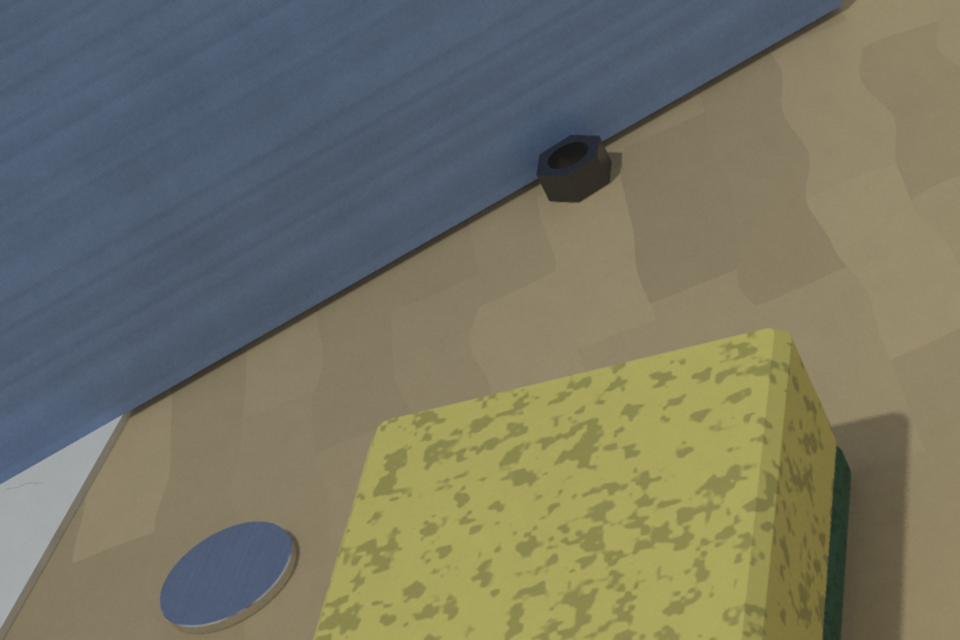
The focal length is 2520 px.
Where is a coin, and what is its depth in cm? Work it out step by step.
Pixel: (227, 577)
Endpoints: (165, 618), (289, 536)
Apparent span = √((289 − 165)² + (618 − 536)²) = 149 px
Actual span ≈ 2.6 cm
Depth = focal length × actual span ÷ apparent span = 2520 × 2.6 ÷ 149 = 44.0 cm
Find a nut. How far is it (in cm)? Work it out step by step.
Pixel: (574, 168)
Endpoints: (541, 185), (606, 152)
Apparent span = √((606 − 541)² + (185 − 152)²) = 73 px
Actual span ≈ 1.4 cm
Depth = focal length × actual span ÷ apparent span = 2520 × 1.4 ÷ 73 = 48.3 cm
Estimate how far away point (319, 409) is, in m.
0.470
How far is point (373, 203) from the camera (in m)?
0.492
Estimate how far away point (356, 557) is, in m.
0.375
